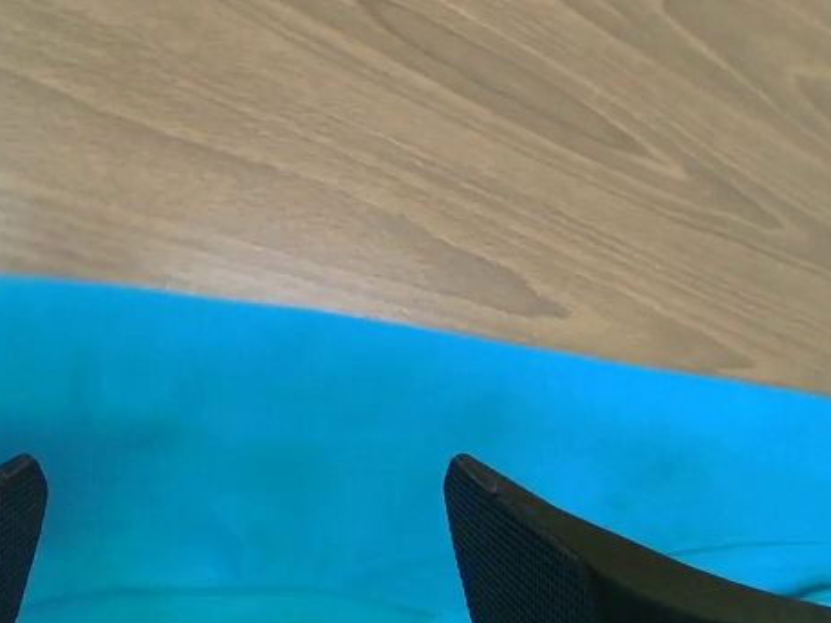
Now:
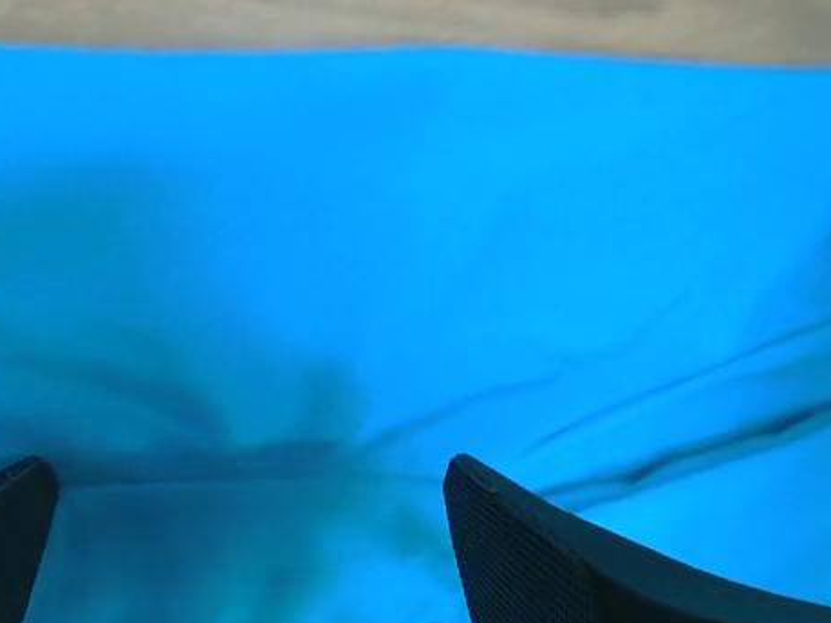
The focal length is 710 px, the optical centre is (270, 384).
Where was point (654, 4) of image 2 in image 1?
[563, 313]
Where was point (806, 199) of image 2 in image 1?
[670, 455]
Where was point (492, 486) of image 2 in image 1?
on the gripper
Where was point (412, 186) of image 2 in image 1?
[390, 408]
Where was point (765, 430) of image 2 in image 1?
out of view
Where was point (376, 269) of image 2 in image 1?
[359, 458]
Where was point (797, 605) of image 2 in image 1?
on the gripper
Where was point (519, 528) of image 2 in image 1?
on the gripper
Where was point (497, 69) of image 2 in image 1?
[454, 342]
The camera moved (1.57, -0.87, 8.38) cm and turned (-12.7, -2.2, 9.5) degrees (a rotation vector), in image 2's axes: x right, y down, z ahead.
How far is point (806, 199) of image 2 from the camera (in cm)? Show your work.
Same point in image 1: (670, 455)
Lens distortion: too large to triangulate
Depth: about 24.5 cm
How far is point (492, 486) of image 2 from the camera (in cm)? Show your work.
Same point in image 1: it moves with the camera, so can't triangulate
Depth: about 12.3 cm
